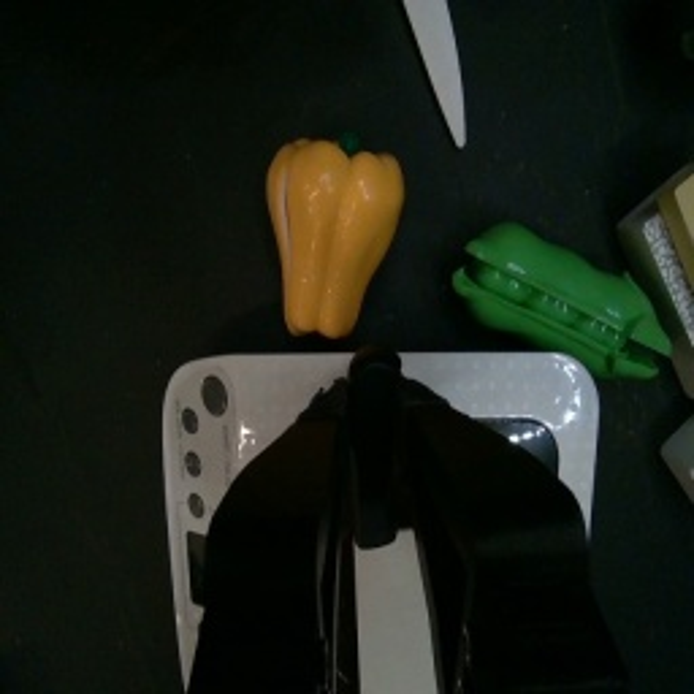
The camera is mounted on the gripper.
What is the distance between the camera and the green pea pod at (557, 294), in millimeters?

154 mm

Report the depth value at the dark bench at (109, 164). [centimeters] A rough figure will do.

18 cm

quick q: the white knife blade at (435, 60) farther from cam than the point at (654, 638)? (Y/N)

N

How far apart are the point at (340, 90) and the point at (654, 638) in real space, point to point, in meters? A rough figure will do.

0.24 m

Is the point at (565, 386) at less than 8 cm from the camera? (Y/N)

N

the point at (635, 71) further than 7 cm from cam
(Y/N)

Y

